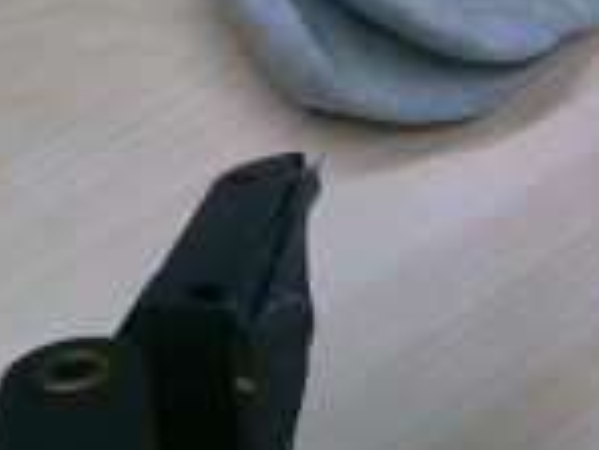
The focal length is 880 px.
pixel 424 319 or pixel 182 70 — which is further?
pixel 182 70

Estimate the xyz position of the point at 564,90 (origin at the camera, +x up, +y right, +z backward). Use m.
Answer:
(0.028, 0.056, -0.176)

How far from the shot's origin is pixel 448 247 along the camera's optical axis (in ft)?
0.520

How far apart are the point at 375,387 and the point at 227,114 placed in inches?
2.54

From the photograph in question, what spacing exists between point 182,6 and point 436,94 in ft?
0.202

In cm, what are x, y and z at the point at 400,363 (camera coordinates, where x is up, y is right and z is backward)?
(-2.3, 1.7, -14.7)

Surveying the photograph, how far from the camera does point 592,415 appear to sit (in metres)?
0.140

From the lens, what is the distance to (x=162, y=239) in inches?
6.43

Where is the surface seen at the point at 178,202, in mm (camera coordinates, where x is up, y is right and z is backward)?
(4, -22, -167)

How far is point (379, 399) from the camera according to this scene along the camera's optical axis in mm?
144

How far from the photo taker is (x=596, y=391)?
0.142m

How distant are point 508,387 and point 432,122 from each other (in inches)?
2.23

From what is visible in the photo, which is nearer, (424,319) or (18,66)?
(424,319)

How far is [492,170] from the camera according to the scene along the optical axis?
0.547 feet

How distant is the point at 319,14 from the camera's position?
0.183 metres

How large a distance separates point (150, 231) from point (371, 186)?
0.041 metres

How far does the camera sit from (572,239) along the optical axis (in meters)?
0.158

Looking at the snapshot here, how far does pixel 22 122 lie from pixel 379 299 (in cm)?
8.0

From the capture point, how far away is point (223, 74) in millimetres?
183

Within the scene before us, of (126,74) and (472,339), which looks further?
(126,74)

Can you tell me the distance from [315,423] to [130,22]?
9.8cm
